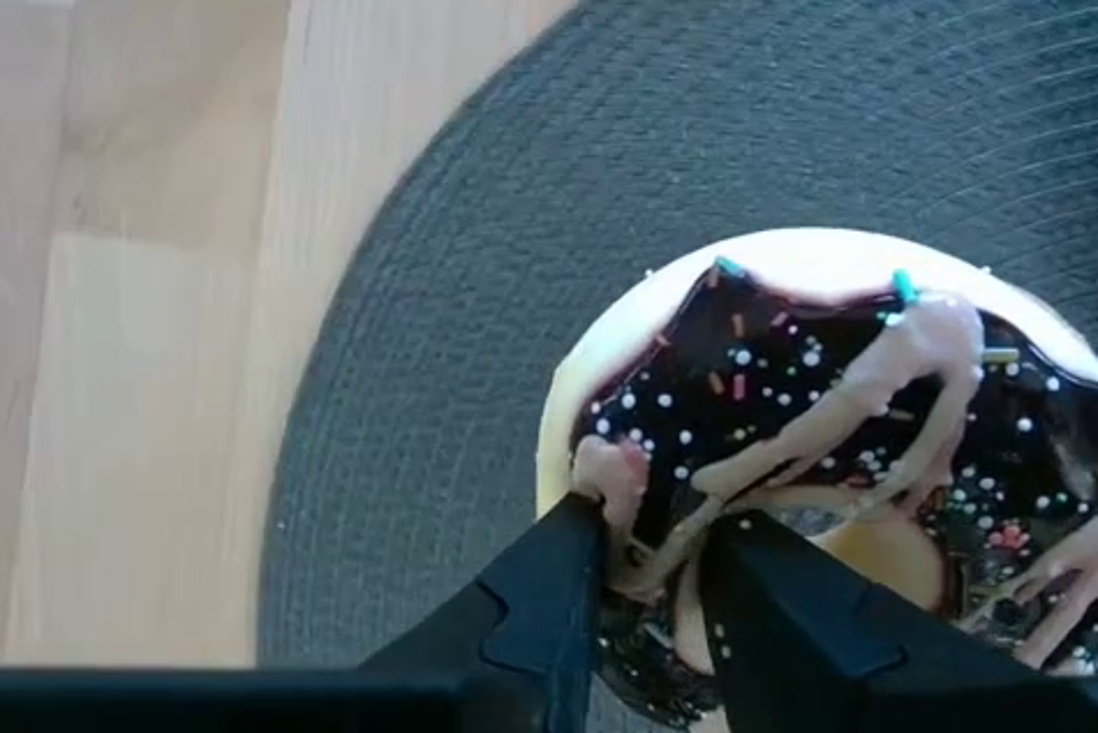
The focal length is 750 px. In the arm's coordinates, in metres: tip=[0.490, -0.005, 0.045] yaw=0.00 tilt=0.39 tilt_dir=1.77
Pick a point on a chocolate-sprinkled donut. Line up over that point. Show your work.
Chocolate-sprinkled donut: at (856, 493)
Where the gripper would land: (653, 526)
Error right in the image ≈ 0.024 m
Error up in the image ≈ 0.007 m
Image right, in the arm's axes = (cos(yaw), sin(yaw)) = (cos(0.00), sin(0.00)) = (1.000, 0.000)
Image up, in the arm's axes = (-sin(yaw), cos(yaw)) = (0.000, 1.000)
Move = error right × image right + error up × image up = 0.024 × (1.000, 0.000) + 0.007 × (0.000, 1.000) = (0.024, 0.007) m
Goal = tip + move = (0.490, -0.005) + (0.024, 0.007) = (0.514, 0.002) m
Distance to move = √(0.024² + 0.007²) = 0.025 m
Already lined up (within 0.02 m)? 0.025 ≥ 0.02, so no
